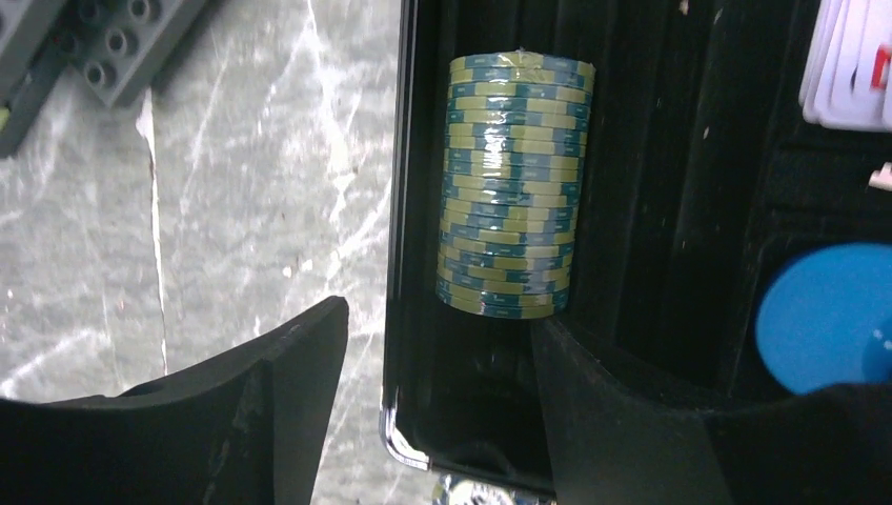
Operator: What is the distance that the fingertips are from the blue disc at <831, 316>? Roughly is fine. Write numbers in words.
Robot: Twelve centimetres.
